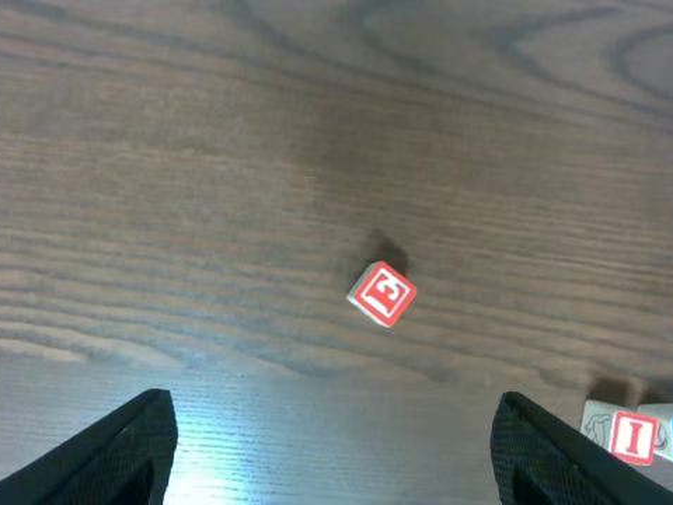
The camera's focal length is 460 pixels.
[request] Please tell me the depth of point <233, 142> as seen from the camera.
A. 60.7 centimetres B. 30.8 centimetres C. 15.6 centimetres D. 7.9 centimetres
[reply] B
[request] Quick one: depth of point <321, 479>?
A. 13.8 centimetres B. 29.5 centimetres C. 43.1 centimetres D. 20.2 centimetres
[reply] B
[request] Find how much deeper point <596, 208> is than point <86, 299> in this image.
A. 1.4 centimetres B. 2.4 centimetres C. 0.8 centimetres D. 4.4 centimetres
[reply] D
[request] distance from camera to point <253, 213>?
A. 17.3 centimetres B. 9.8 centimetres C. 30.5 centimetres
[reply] C
